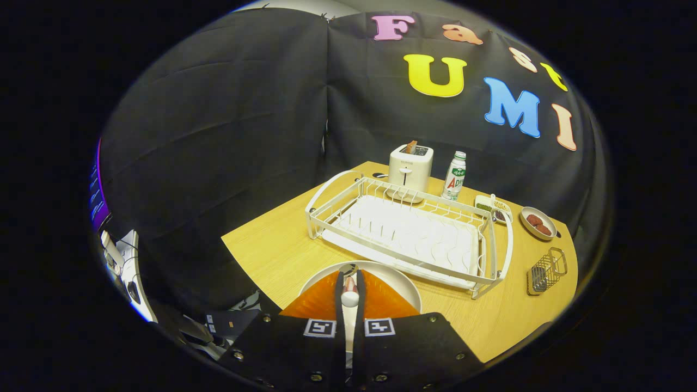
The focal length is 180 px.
The Euclidean distance from the white toaster at pixel (411, 166) to the spot at (452, 103) measures 568 millimeters.
The Euclidean distance from the white dish rack at pixel (408, 234) to the white bottle at pixel (454, 175) measures 270 millimeters.
The Euclidean distance from the spot at (221, 257) to the wooden table at pixel (272, 250) measures 632 millimeters.
The Euclidean distance from the white plate at pixel (404, 284) to the small tray at pixel (484, 201) measures 519 millimeters.
The Euclidean distance from the spoon at pixel (350, 296) to the spot at (487, 112) measures 993 millimeters.
The Euclidean distance from the spot at (206, 151) to the spot at (427, 200) measures 894 millimeters.
Weighing the spot at (476, 312) against the spot at (221, 257) for camera distance, the nearer is the spot at (476, 312).
The vector from the spot at (476, 312) to the spot at (430, 109) has a length of 933 millimeters.
